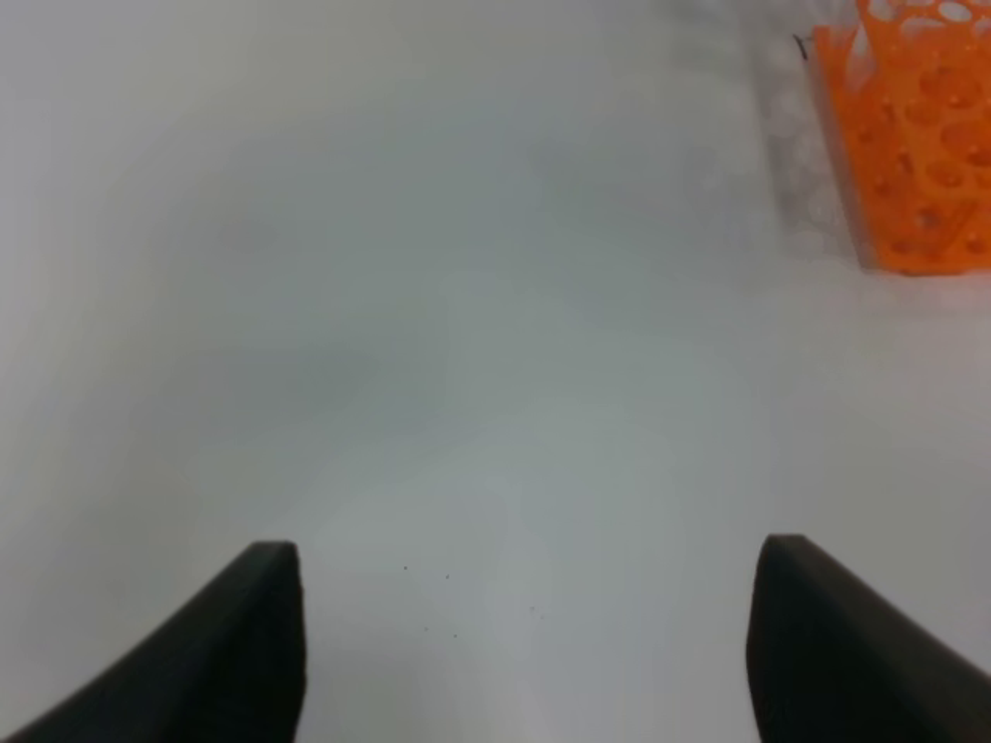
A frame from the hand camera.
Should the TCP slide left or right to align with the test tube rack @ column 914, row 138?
right
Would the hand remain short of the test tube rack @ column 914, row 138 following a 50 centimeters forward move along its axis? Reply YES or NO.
NO
